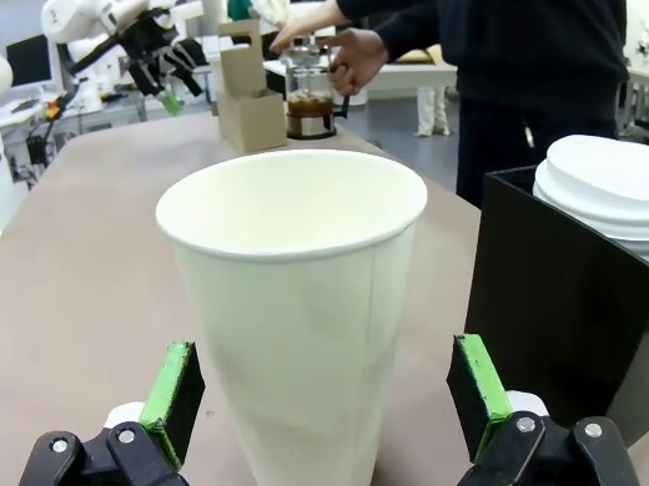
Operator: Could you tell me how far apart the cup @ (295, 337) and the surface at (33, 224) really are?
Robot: They're about 57.8 cm apart.
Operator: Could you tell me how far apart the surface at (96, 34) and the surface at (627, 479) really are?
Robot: They're about 87.8 cm apart.
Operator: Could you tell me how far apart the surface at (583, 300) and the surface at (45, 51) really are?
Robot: They're about 336.7 cm apart.
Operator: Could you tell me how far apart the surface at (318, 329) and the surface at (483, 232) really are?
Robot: They're about 13.4 cm apart.
